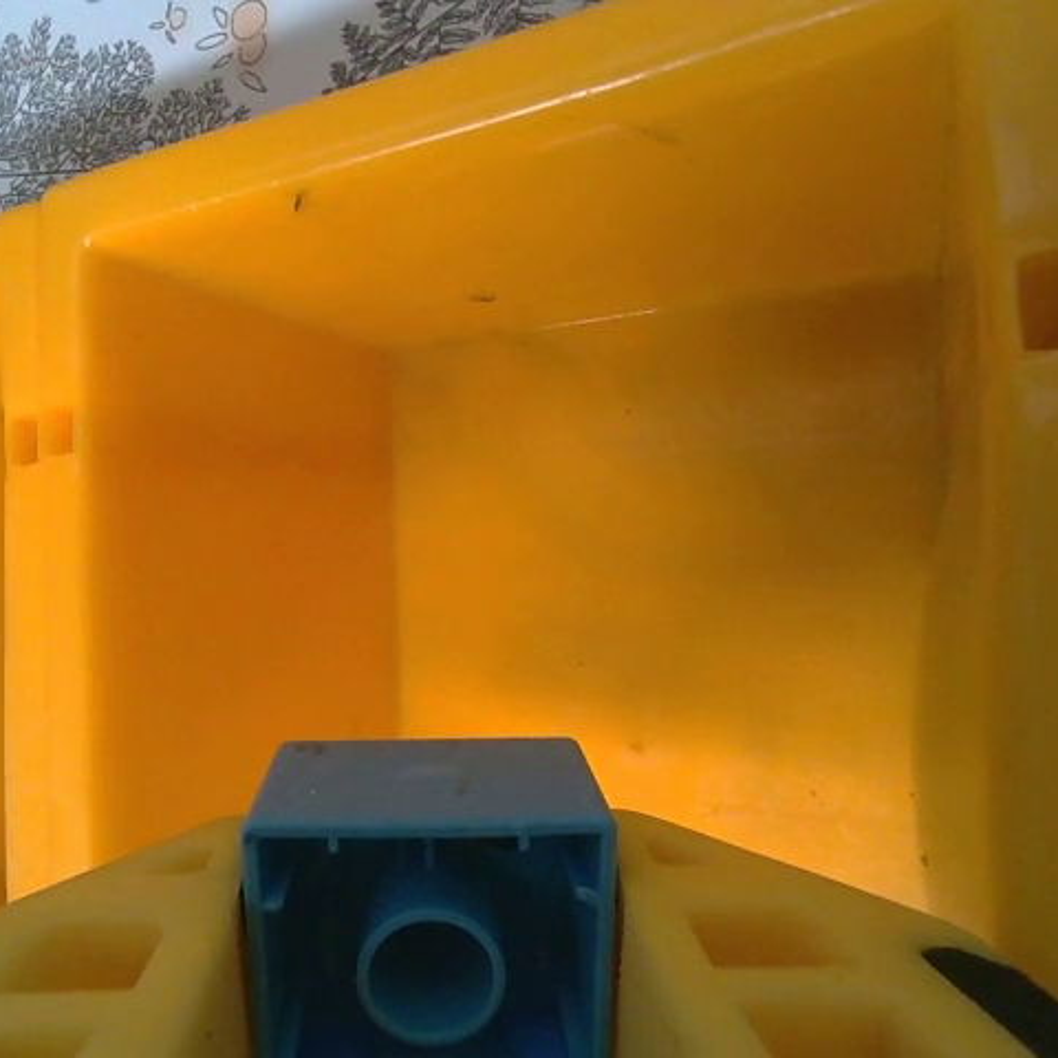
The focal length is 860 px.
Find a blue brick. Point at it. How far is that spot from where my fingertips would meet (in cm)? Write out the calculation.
Where the fingertips would meet: at (427, 856), depth ≈ 9.3 cm
Blue brick: at (433, 880), depth ≈ 7.4 cm
Forward = object depth - fingertip depth = 7.4 - 9.3 = -1.9 cm
Right of the fingertips ≈ 0.0 cm
Down from the fingertips ≈ -0.5 cm
Distance = √(forward² + right² + down²) = √((-1.9)² + 0.0² + (-0.5)²) = 2.0 cm
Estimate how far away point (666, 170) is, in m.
0.10
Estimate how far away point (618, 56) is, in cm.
8.8
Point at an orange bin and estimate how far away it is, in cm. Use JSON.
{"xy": [618, 380], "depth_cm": 15.5}
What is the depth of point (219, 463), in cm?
13.5
